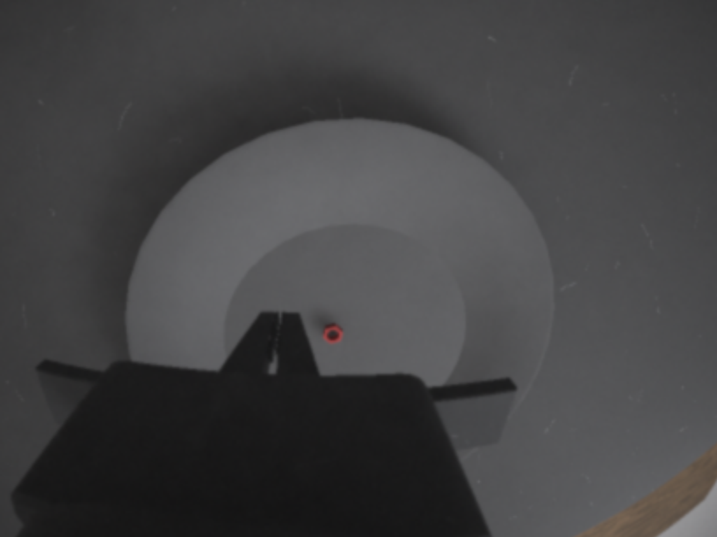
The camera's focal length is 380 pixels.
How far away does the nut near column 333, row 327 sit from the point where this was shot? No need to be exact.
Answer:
approx. 207 mm
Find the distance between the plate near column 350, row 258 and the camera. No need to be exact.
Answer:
approx. 201 mm
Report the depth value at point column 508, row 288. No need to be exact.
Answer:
approx. 212 mm
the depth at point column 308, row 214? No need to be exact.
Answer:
approx. 188 mm
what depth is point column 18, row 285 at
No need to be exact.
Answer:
approx. 182 mm
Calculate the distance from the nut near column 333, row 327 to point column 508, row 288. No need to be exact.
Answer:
approx. 102 mm
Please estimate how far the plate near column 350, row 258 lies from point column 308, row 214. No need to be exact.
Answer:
approx. 33 mm
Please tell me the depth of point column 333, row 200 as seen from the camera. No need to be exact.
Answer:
approx. 186 mm
